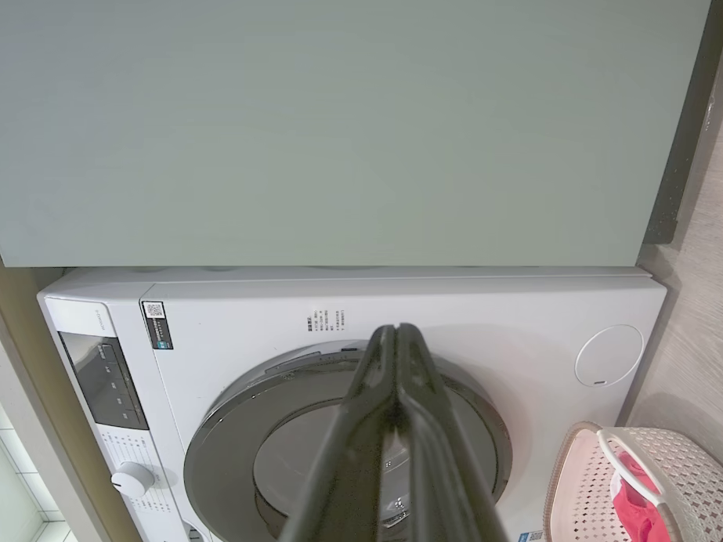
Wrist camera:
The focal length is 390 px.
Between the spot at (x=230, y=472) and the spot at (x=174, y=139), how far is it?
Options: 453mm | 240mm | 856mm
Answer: 453mm
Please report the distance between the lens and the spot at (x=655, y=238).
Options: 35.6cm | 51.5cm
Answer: 51.5cm
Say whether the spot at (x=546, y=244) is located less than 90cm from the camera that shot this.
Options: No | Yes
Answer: Yes
